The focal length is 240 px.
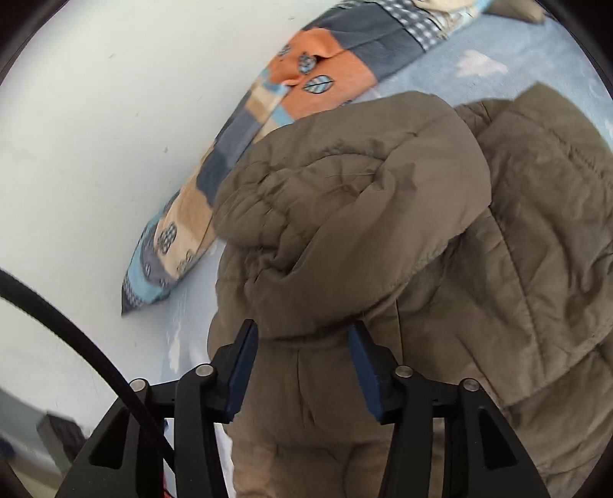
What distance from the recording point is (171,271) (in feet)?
2.121

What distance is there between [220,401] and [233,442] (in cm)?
26.1

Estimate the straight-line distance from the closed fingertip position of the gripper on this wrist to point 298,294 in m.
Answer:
0.020

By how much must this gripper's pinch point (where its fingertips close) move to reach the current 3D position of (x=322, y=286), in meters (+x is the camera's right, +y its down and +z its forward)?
(0.010, -0.025, -0.005)

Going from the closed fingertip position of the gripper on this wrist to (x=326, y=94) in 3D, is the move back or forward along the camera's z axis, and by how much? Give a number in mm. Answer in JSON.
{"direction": "forward", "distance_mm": 214}

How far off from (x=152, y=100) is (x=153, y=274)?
0.684m

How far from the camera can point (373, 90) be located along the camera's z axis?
1.093 ft

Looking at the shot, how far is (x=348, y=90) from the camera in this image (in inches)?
13.27

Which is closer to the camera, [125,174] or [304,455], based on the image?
[304,455]

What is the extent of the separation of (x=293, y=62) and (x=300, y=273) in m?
0.439

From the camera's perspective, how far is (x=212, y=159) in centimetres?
49.0

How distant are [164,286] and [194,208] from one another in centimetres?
31.7

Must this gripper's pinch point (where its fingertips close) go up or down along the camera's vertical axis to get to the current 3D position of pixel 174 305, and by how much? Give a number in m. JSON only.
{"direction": "down", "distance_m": 0.117}

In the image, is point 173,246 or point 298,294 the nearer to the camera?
point 298,294

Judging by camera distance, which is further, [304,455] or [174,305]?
[174,305]

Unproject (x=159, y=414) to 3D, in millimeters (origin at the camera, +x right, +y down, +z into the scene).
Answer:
(-50, 54, 60)

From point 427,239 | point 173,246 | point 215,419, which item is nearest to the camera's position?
point 215,419

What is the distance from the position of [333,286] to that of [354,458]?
5.72 inches

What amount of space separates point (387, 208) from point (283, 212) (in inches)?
2.68

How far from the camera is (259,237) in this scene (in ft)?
0.527

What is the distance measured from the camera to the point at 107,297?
710mm

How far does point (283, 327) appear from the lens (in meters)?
0.140

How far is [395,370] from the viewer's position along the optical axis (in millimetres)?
73

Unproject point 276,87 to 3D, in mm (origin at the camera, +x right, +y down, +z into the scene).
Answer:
(-51, -361, 380)

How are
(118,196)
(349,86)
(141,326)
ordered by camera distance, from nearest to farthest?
(349,86) < (141,326) < (118,196)

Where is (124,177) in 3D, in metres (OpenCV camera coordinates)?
(-0.870, -0.425, 0.862)

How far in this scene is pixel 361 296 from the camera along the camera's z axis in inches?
4.51
